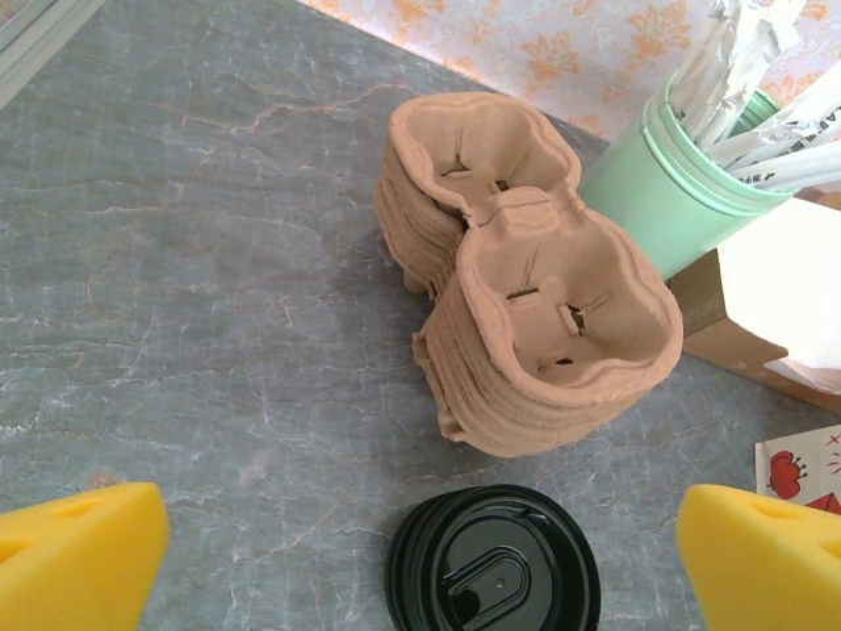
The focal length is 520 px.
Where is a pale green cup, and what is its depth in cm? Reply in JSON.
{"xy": [652, 183], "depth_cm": 31.7}
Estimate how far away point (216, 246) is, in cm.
34.7
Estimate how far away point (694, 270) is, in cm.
43.2
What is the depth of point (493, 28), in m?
0.48
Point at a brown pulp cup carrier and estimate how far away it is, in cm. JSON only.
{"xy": [553, 329], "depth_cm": 29.0}
